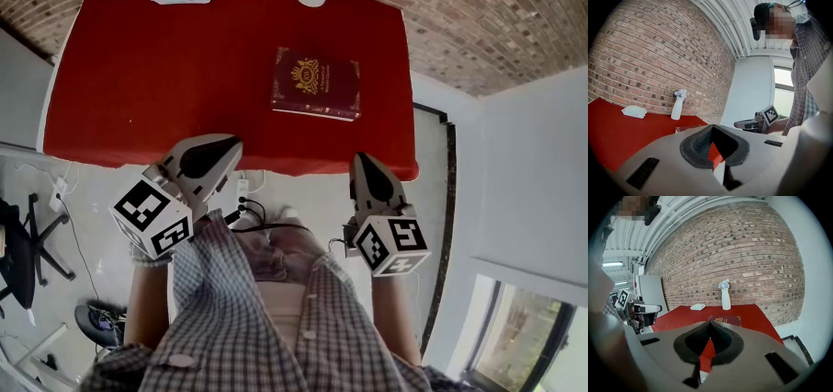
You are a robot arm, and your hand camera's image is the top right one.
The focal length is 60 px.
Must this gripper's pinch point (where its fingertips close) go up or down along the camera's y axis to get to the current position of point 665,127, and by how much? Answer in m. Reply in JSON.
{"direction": "down", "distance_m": 0.176}

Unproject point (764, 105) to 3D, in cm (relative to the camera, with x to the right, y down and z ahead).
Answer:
(119.5, 20.0, 102.1)

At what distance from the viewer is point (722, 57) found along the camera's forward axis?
3.520 feet

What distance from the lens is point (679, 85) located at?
23.47 inches

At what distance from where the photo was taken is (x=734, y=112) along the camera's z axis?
1.417 meters

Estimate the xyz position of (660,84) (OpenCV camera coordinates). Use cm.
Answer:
(-48.6, -12.2, 44.9)

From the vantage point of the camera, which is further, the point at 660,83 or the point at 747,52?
the point at 747,52

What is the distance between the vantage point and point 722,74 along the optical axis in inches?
46.79

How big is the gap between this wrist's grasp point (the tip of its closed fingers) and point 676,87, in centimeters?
62.9

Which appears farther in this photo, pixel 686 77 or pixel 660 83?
pixel 686 77

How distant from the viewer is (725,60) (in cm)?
117.9

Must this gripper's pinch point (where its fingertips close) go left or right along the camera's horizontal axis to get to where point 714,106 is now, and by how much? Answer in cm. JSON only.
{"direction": "right", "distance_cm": 6.2}

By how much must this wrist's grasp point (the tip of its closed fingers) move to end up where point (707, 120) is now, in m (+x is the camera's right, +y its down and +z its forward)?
(-0.077, 0.403, 0.984)

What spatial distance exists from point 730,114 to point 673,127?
1363 millimetres

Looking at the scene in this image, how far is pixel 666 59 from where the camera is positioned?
422 mm

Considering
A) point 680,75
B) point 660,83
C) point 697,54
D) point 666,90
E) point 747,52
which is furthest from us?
point 747,52

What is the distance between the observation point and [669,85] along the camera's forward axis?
517mm

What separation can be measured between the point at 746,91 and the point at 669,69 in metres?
1.585

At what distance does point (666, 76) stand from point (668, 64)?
0.122 m

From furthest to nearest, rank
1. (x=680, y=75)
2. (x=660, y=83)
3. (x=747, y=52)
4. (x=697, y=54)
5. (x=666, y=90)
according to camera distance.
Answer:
(x=747, y=52), (x=697, y=54), (x=680, y=75), (x=666, y=90), (x=660, y=83)

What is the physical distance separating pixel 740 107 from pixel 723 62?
1133 mm

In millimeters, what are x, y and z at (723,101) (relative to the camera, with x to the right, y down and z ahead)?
(306, 107, 1426)

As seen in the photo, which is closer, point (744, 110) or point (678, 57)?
point (678, 57)

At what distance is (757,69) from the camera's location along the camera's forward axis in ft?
4.065

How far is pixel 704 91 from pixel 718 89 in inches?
14.99

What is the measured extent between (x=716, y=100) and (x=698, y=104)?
448 millimetres

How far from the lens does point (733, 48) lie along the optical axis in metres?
1.317
